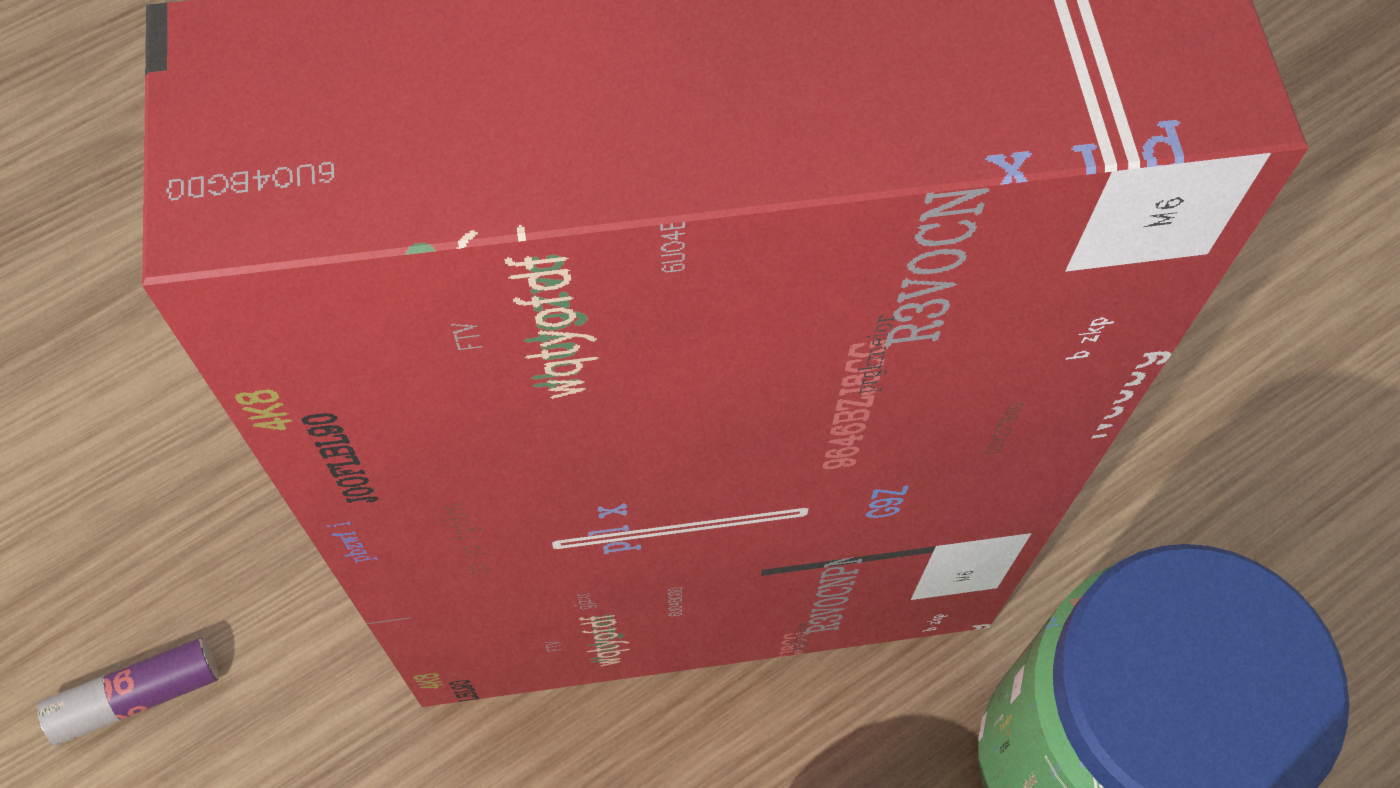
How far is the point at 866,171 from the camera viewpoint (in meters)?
0.23

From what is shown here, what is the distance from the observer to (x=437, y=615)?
377 mm

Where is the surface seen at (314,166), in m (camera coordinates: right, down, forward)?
(-0.059, -0.035, 0.226)

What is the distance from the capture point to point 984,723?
0.44 meters

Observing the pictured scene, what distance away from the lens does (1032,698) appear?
378mm

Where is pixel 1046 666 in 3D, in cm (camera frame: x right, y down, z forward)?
(8.7, 6.9, 37.6)

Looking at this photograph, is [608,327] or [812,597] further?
[812,597]

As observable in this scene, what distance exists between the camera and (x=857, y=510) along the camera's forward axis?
35.2cm

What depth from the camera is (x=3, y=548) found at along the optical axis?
0.48 m

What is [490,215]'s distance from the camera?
0.22 metres

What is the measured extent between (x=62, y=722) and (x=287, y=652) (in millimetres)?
66

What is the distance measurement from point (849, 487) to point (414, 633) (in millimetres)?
126

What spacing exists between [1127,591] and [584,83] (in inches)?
8.08

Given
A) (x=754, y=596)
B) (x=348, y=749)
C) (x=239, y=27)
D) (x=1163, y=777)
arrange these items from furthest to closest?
1. (x=348, y=749)
2. (x=754, y=596)
3. (x=1163, y=777)
4. (x=239, y=27)

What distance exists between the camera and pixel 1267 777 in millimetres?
347

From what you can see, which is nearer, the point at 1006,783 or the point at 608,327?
the point at 608,327

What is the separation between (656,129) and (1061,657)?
0.636ft

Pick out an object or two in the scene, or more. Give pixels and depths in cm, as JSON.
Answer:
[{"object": "jar", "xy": [1171, 683], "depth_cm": 35.6}]
